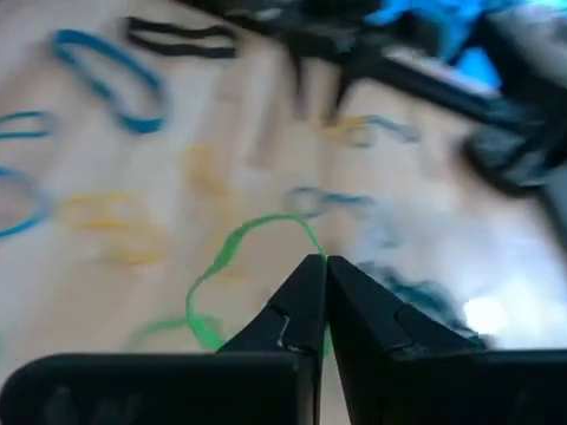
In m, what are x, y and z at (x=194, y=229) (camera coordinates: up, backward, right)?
(-0.014, -0.314, -0.072)

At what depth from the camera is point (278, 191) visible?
0.374 meters

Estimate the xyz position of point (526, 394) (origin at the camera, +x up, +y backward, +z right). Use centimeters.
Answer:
(-1.7, -3.5, 2.3)

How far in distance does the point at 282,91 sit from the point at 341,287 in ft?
1.440

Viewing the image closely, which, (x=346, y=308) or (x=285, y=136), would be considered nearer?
(x=346, y=308)

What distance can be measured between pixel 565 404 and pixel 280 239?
306mm

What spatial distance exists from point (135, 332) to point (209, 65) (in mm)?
338

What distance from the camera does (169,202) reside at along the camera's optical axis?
323 millimetres

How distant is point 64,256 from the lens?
0.867 ft

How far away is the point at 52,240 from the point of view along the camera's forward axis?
268mm

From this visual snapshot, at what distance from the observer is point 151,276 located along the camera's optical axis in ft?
0.907

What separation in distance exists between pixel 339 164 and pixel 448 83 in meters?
0.374

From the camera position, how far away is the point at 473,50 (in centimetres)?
133.8

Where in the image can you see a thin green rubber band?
(226, 260)

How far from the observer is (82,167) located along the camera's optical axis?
314 millimetres

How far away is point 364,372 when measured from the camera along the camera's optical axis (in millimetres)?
75

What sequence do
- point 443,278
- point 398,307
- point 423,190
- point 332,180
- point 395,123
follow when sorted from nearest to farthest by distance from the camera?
point 398,307, point 443,278, point 332,180, point 423,190, point 395,123
